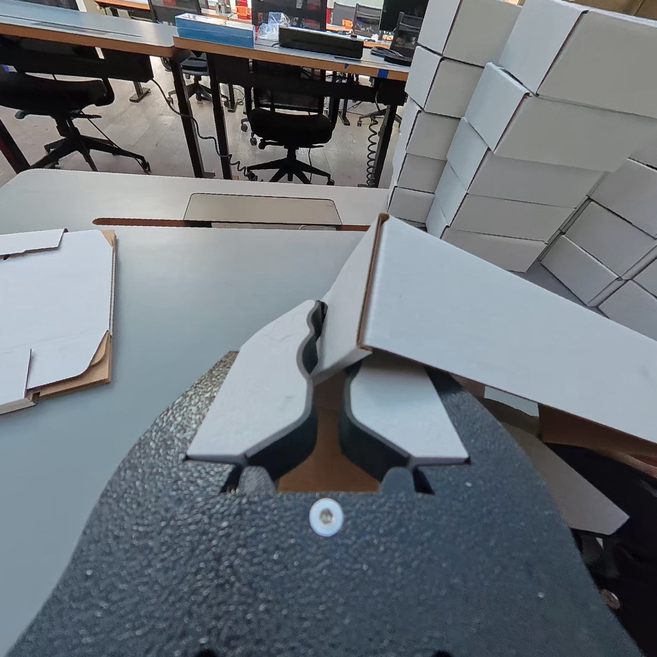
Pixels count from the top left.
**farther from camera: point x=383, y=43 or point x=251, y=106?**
point x=383, y=43

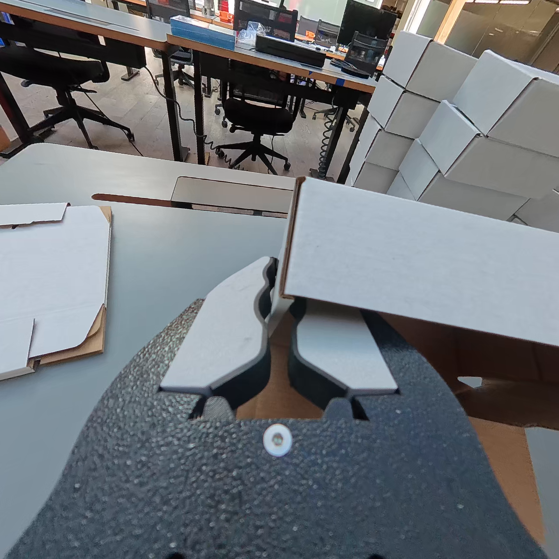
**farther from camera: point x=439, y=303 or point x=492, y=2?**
point x=492, y=2

